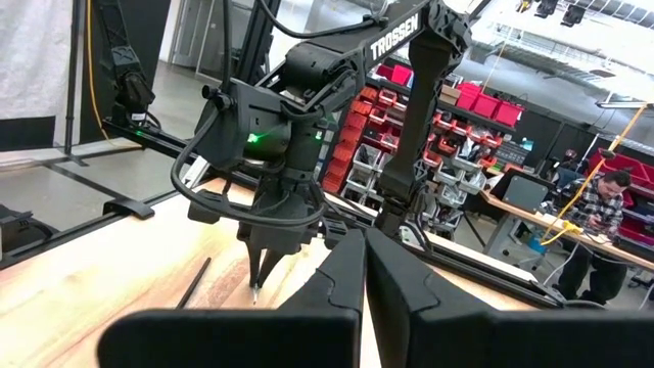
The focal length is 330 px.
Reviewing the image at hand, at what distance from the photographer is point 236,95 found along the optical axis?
0.267 metres

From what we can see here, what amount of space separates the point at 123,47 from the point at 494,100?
1.956 meters

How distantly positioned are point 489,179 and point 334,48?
2.159 metres

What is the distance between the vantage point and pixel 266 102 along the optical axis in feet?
0.944

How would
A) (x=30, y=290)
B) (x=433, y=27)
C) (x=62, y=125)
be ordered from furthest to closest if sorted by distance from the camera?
1. (x=62, y=125)
2. (x=433, y=27)
3. (x=30, y=290)

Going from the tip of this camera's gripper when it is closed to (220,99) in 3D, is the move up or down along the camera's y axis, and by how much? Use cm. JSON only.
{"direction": "up", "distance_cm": 8.8}

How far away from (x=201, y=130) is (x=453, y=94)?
2.021m

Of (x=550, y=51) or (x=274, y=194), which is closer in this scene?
(x=274, y=194)

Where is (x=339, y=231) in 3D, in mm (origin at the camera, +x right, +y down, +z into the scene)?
(13, 54, 387)

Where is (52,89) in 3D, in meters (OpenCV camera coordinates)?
(-1.771, -0.613, 2.105)

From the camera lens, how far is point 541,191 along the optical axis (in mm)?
2056

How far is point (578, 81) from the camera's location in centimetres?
390.6

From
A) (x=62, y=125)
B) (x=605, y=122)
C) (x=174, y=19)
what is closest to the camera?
(x=62, y=125)

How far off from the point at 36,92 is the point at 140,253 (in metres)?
2.370

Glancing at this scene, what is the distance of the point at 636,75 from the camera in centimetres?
364.8

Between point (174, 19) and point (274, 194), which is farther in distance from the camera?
point (174, 19)

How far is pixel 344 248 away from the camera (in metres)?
0.087

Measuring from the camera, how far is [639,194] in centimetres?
327.5

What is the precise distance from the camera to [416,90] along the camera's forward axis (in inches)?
20.72

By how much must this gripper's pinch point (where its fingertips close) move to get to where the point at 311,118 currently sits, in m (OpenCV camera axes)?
(-0.026, -0.080, 0.196)

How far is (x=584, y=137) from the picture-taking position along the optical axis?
3688 mm

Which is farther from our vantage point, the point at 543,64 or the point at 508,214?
the point at 543,64

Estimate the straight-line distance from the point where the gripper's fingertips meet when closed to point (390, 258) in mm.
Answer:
29

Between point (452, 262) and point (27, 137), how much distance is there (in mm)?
2615

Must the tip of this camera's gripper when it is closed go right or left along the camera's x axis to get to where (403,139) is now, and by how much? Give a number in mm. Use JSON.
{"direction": "right", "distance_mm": 119}

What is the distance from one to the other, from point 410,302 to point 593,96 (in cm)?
497.2

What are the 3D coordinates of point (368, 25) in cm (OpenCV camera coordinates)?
(4.5, -17.9, 36.9)
